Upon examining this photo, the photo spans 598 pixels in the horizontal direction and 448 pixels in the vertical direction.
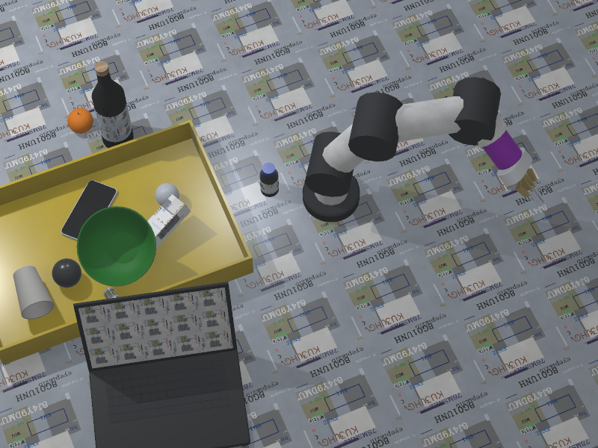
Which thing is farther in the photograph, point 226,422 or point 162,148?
point 162,148

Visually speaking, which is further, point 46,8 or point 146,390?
point 46,8

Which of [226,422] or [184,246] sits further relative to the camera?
[184,246]

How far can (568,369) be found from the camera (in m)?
3.143

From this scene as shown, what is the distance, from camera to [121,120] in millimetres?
3322

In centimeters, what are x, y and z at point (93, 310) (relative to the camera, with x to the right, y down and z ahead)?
(-43.7, 18.4, 302.4)

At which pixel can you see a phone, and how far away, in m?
(87, 206), 3.340 m

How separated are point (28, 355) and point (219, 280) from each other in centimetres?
45.8

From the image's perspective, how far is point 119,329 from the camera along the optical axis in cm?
307.0

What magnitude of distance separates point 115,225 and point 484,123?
2.836 ft

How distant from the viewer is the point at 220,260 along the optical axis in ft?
10.754

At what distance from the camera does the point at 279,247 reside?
3295 millimetres

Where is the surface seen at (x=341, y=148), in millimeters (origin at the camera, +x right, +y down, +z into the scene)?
(92, -166, 3102)

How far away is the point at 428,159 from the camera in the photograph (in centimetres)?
340.3

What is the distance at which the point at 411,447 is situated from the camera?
3.061 meters

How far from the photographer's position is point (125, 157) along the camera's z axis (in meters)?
3.391

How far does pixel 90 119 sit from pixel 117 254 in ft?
1.268

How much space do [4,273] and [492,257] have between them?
1128 millimetres

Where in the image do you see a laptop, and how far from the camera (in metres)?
[164,369], 3.140 metres
